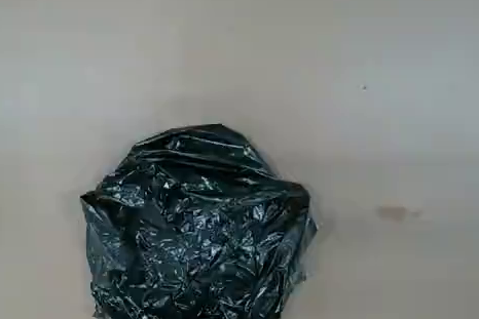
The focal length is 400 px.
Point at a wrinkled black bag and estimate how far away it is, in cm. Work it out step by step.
Pixel: (197, 235)
Edges: (109, 175), (277, 318)
Span in pixels = √((277 − 109)² + (318 − 175)²) = 221 px
True span ≈ 32.3 cm
Depth = focal length × true span ÷ span in pixels = 400 × 32.3 ÷ 221 = 58.5 cm
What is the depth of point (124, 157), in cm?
56.8
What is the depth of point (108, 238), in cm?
54.9
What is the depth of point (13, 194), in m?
0.603
